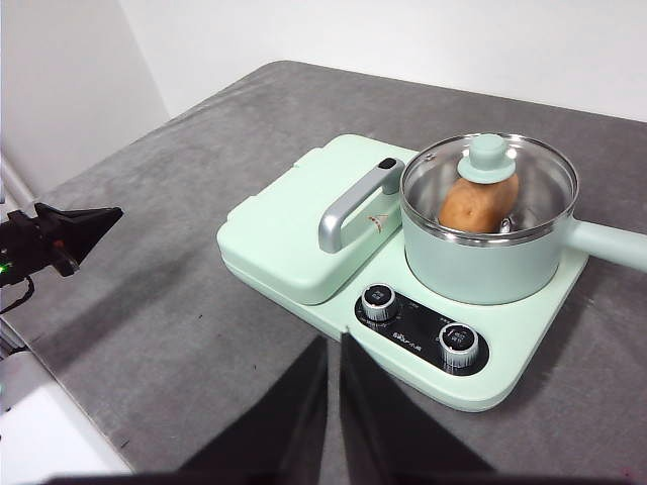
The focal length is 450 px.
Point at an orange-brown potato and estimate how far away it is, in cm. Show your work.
Position in the image: (475, 207)
Endpoints: (442, 207), (513, 202)
Span in pixels = √((513 - 442)² + (207 - 202)²) = 71 px
Real span ≈ 6.7 cm
Depth = focal length · real span / span in pixels = 450 · 6.7 / 71 = 42.5 cm
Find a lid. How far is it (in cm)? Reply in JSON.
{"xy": [268, 237], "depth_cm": 50.4}
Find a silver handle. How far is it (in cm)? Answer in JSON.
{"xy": [385, 174], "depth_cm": 48.9}
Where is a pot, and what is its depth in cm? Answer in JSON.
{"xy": [479, 268], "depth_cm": 39.8}
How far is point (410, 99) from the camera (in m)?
0.86
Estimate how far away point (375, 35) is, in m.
0.90
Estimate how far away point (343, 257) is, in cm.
46.7
